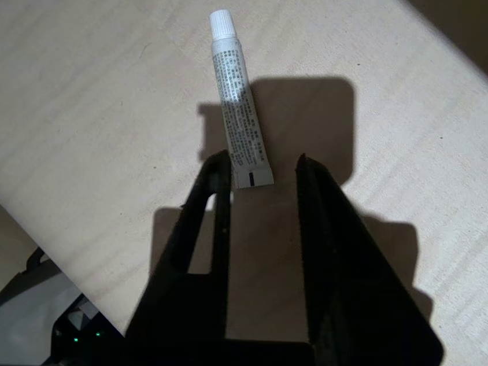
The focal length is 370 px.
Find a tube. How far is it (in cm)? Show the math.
Pixel: (239, 100)
Edges: (225, 10), (253, 186)
Size in pixels = √((253 - 225)² + (186 - 10)²) = 178 px
Physical size ≈ 7.6 cm
Distance = focal length · physical size / size in pixels = 370 · 7.6 / 178 = 15.8 cm
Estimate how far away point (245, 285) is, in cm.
16.6
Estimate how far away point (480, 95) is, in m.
0.150
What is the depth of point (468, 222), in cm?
15.3
